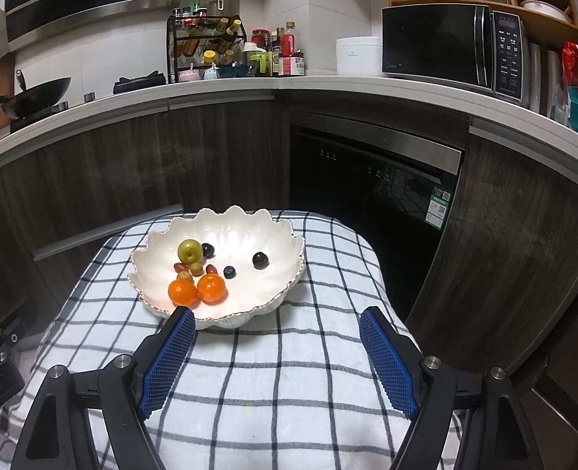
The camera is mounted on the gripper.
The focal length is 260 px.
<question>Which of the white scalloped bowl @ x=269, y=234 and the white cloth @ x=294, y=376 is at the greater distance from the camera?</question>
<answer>white scalloped bowl</answer>
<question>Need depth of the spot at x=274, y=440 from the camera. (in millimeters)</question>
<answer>205</answer>
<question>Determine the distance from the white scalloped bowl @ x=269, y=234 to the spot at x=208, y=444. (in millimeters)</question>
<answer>363</answer>
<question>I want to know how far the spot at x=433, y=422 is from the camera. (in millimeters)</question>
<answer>48</answer>
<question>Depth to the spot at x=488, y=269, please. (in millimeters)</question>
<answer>398</answer>
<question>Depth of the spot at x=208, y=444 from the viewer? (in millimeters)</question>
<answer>193</answer>
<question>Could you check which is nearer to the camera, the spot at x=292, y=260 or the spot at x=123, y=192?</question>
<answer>spot at x=292, y=260</answer>
